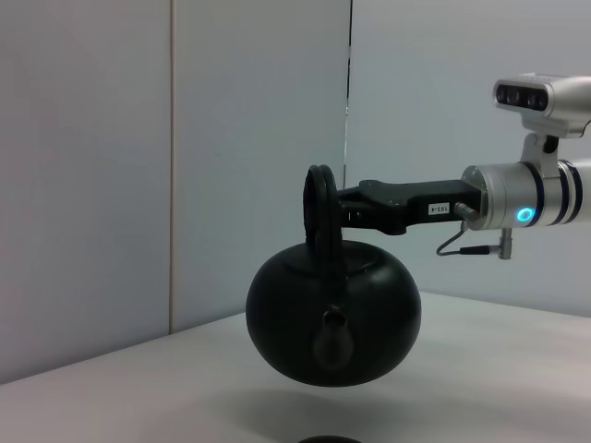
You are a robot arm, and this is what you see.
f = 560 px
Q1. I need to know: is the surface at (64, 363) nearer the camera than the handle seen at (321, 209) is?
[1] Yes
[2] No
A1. 2

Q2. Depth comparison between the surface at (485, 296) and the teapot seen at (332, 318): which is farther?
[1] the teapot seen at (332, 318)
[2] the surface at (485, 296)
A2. 2

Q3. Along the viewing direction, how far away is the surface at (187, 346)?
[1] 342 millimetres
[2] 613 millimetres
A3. 2

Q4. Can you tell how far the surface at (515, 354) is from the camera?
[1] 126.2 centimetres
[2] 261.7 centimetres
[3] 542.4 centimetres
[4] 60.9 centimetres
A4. 4

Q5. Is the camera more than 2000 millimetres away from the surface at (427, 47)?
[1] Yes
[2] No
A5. 2

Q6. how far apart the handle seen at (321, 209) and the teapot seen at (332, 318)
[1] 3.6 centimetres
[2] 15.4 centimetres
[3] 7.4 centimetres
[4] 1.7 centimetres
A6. 3

